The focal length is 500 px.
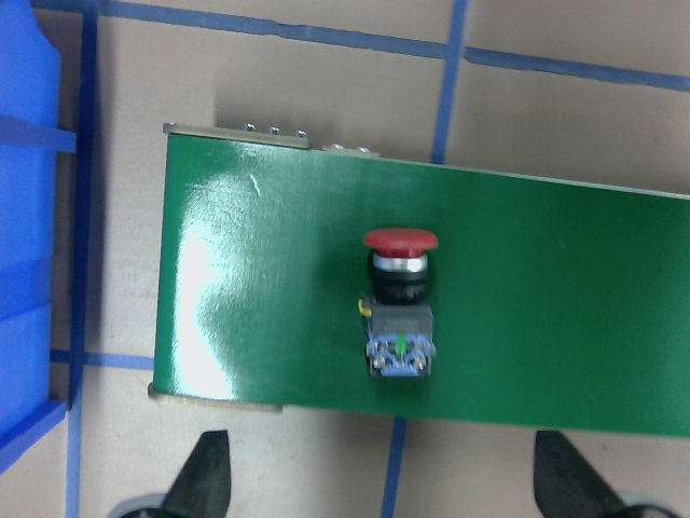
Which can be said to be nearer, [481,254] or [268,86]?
[481,254]

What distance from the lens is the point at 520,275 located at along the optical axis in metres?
0.30

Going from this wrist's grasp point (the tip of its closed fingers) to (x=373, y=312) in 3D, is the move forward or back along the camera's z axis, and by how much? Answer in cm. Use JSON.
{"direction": "forward", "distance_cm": 11.8}

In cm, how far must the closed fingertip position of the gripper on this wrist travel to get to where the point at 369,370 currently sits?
14.3

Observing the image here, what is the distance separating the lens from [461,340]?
30.4 centimetres

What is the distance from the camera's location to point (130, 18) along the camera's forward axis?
334 mm

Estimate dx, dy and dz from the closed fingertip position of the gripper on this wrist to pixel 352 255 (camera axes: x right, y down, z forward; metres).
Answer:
(-0.011, -0.060, 0.134)

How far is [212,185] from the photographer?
0.932 feet

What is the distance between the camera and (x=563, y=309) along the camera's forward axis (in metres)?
0.30

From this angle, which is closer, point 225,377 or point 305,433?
point 225,377

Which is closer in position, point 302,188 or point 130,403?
point 302,188

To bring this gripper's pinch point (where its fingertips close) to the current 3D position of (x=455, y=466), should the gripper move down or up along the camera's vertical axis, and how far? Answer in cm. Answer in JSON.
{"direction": "down", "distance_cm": 10.5}

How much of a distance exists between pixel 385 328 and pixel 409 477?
17.6cm

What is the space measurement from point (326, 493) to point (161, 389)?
16.9cm

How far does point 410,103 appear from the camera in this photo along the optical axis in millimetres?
348

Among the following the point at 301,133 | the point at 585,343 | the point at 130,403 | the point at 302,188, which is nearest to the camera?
the point at 302,188

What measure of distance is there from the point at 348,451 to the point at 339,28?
309mm

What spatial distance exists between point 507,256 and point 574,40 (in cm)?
17.0

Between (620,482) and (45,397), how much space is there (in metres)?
0.45

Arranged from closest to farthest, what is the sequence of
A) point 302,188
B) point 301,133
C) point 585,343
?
point 302,188, point 585,343, point 301,133

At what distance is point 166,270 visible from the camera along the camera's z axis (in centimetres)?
29.0

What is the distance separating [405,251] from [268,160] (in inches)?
3.68

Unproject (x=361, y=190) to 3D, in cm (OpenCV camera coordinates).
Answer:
(0.7, -3.9, 28.9)

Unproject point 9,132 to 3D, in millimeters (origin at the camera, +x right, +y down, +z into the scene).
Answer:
(-188, -70, 274)

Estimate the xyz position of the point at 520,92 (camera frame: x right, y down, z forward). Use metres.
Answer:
(0.120, -0.116, 0.350)

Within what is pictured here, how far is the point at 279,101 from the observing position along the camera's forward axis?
345mm

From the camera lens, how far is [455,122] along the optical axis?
351 mm
